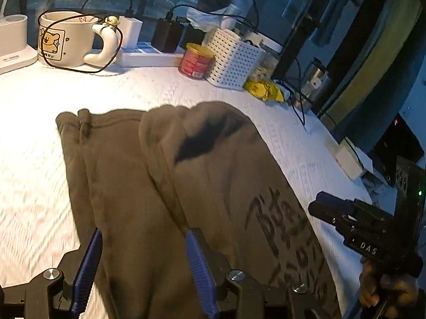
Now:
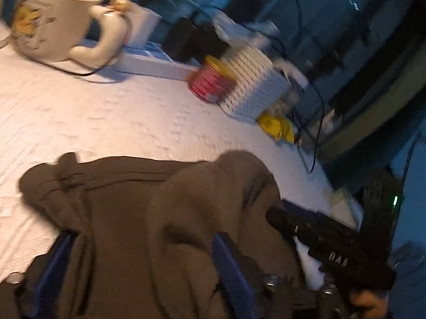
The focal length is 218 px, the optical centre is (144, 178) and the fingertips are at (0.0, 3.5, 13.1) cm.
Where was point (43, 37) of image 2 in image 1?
[63, 51]
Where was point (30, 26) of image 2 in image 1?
[53, 45]
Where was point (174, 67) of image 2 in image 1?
[163, 57]
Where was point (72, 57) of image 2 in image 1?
[86, 62]
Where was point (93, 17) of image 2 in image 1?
[95, 33]
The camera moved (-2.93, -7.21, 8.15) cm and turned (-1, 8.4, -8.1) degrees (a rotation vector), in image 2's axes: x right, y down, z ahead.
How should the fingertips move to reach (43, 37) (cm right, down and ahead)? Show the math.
Same point in image 1: (63, 51)
Lens distortion: too large to triangulate
Depth: about 17.2 cm
Right of the camera: about -10.4 cm
Down from the camera: about -14.7 cm
From the fingertips = (right, down, depth) - fingertips = (-10.4, -14.7, 17.2) - (0.0, 3.5, 13.1) = (-10.4, -18.2, 4.1) cm
Between the fingers? no
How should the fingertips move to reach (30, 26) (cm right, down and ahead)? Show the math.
Same point in image 1: (53, 45)
Lens distortion: too large to triangulate
Depth: about 15.8 cm
Right of the camera: about -11.6 cm
Down from the camera: about -15.6 cm
From the fingertips = (right, down, depth) - fingertips = (-11.6, -15.6, 15.8) - (0.0, 3.5, 13.1) = (-11.6, -19.1, 2.7) cm
Between the fingers? no
